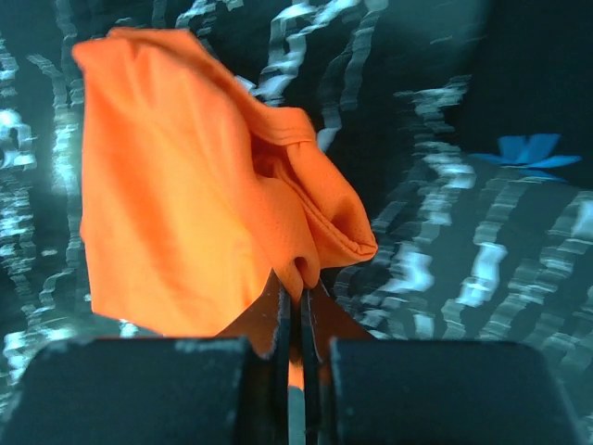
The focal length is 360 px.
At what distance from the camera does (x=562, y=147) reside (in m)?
0.231

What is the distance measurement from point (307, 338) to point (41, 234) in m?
0.294

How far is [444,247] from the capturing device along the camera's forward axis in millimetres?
267

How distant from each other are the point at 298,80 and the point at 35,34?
17.9 centimetres

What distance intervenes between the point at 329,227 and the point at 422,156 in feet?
0.448

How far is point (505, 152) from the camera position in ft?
0.795

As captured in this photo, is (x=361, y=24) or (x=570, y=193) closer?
(x=361, y=24)

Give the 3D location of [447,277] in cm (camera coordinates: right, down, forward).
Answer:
(11.1, 3.9, 27.4)

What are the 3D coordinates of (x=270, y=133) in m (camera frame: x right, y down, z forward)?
(-0.013, -0.039, 0.153)

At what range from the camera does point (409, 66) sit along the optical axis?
0.758 ft

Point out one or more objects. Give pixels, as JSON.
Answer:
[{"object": "orange cloth", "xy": [195, 196]}]

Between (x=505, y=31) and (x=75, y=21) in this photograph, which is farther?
(x=75, y=21)

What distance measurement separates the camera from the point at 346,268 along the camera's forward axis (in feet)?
0.912

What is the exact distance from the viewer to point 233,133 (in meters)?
0.141

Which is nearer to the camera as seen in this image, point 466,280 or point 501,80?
point 501,80

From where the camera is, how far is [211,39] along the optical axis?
23.4 cm

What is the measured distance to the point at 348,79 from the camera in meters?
0.236

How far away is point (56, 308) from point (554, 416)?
14.35 inches
